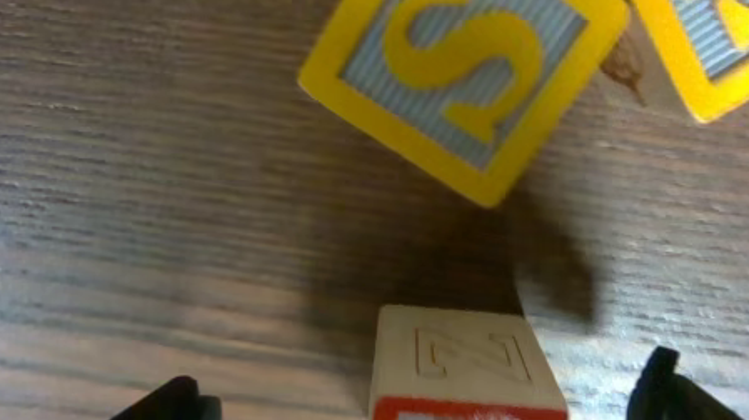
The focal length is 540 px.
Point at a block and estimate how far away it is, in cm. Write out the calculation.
Location: (467, 402)
Endpoints: (370, 408), (566, 419)
Size in pixels = sqrt((566 - 370)^2 + (419 - 408)^2) = 196 px
True size: about 3.0 cm
Distance from the camera = focal length * true size / size in pixels = 540 * 3.0 / 196 = 8.3 cm
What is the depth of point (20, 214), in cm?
10.5
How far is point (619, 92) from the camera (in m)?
0.089
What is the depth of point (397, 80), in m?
0.067
